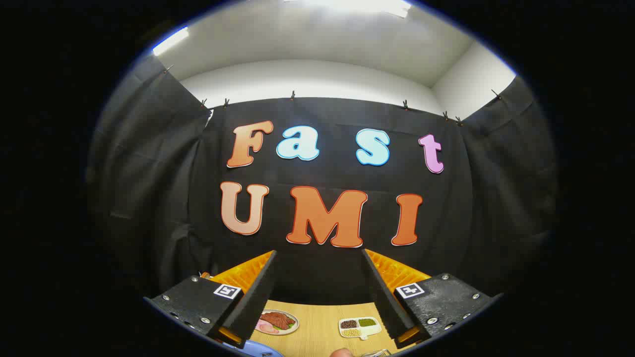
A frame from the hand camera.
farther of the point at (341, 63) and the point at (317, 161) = point at (341, 63)
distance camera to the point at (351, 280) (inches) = 26.1
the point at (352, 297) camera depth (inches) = 25.1
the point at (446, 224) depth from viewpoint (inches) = 26.8
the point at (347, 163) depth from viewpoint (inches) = 31.4
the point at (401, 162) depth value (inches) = 30.6
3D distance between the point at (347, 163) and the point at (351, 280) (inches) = 26.9
